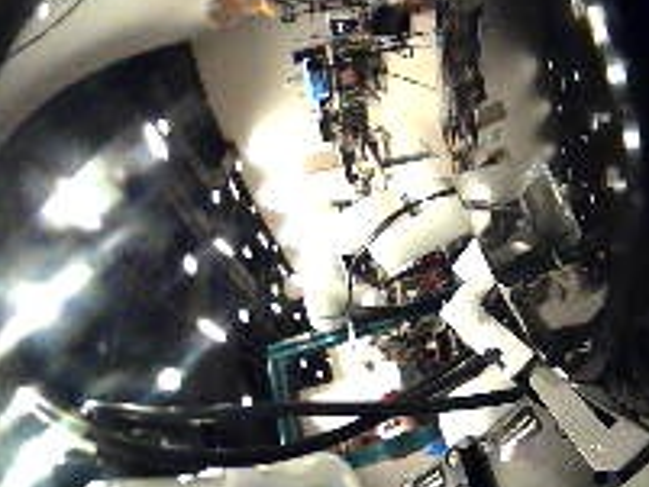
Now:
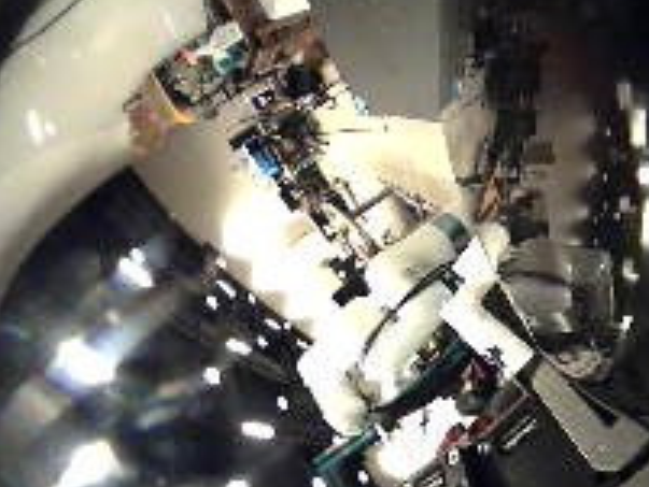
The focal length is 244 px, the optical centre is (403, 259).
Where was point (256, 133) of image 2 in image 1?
[322, 54]
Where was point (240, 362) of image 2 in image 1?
[220, 263]
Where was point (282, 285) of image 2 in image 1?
[286, 208]
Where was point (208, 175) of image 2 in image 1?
[258, 78]
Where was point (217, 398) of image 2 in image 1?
[186, 286]
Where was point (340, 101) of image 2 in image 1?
[416, 53]
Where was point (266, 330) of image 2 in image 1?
[255, 243]
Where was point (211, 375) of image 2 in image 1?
[188, 263]
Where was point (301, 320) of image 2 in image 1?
[290, 248]
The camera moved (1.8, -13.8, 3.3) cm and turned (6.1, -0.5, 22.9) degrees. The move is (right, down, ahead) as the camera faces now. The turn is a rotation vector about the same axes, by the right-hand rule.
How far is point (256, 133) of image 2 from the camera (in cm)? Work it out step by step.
Match in image 1: (322, 54)
Lens distortion: too large to triangulate
Estimated depth ≈ 362.7 cm
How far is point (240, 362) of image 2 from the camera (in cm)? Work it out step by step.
Match in image 1: (220, 263)
Lens distortion: too large to triangulate
Estimated depth ≈ 390.4 cm
